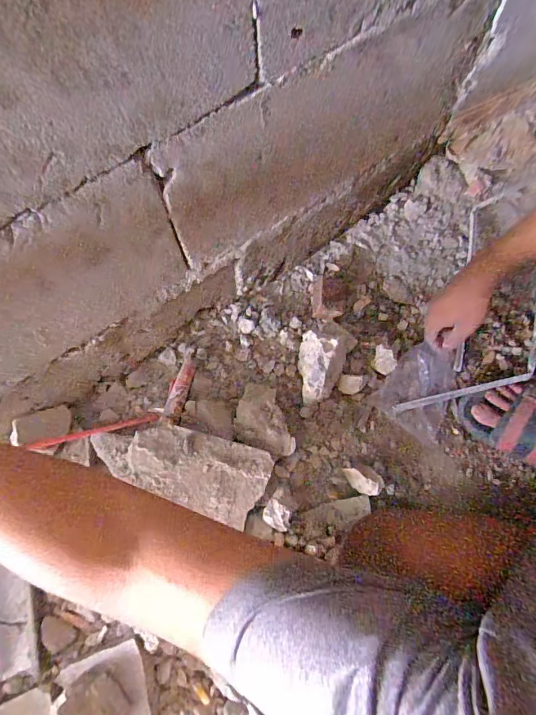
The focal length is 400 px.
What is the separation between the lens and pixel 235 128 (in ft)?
1.30

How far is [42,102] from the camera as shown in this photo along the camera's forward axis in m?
0.28

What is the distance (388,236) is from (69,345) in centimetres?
56.2

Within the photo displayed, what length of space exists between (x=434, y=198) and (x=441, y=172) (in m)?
0.04

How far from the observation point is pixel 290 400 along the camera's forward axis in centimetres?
64.1

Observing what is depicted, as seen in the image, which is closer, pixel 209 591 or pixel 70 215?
pixel 209 591

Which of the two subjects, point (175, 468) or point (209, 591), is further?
point (175, 468)

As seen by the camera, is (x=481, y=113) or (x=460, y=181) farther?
(x=460, y=181)

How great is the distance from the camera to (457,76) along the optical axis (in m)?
0.55

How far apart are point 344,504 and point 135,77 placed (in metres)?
0.55

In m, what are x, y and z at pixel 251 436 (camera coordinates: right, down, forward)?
(-0.024, 0.112, 0.570)

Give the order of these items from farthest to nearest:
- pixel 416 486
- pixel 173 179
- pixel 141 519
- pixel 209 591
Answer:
pixel 416 486 > pixel 173 179 > pixel 141 519 > pixel 209 591

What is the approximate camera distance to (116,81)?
293 mm

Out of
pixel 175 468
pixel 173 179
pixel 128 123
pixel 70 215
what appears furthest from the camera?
pixel 175 468

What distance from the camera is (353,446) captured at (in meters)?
0.63

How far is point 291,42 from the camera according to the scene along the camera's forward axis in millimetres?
354

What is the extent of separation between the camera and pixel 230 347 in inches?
26.46

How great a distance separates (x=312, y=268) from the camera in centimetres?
70.7

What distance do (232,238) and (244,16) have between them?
0.814ft

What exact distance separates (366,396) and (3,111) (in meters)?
0.56

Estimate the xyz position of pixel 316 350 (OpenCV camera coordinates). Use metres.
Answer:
(0.074, -0.011, 0.608)

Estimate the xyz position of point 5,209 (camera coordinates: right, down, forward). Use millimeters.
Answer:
(-206, -116, 315)

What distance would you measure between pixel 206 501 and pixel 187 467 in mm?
53
